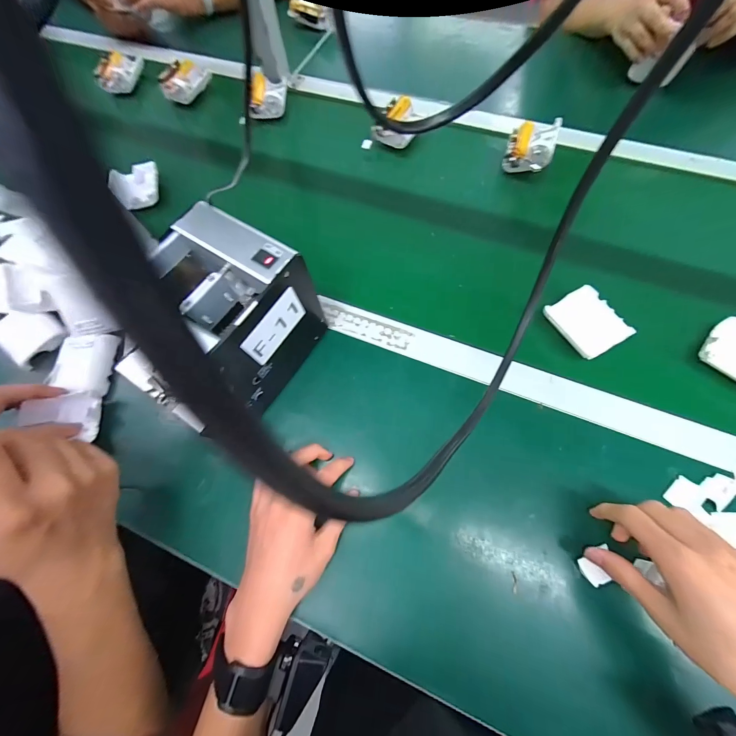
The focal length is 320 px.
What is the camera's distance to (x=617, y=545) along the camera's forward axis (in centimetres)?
30.4

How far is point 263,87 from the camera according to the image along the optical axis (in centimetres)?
55.8

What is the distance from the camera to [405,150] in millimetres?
536

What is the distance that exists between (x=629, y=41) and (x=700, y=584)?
2.570ft

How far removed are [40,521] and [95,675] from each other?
144 millimetres

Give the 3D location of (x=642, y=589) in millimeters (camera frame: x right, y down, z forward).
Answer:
(217, 175, 254)

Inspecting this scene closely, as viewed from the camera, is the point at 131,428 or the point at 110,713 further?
the point at 131,428

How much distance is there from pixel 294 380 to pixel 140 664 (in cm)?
28.6

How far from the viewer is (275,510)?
300 millimetres

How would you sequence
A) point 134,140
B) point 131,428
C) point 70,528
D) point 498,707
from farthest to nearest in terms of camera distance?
point 134,140 > point 131,428 > point 498,707 > point 70,528

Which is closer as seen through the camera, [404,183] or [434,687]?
[434,687]

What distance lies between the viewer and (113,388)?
0.402 m

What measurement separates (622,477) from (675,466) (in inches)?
2.16

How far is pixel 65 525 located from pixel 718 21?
962 millimetres

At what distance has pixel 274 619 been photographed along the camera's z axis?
0.275m

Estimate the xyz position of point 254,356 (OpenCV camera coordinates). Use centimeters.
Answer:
(-10.8, -1.1, 30.5)

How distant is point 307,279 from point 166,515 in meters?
0.318

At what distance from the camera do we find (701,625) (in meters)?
0.218

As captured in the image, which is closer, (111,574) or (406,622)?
(111,574)

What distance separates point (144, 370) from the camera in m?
0.315

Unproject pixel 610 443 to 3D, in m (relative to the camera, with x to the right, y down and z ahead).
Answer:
(0.266, 0.083, 0.351)

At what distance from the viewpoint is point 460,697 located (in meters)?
0.317

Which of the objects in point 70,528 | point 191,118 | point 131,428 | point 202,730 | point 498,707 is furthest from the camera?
point 191,118
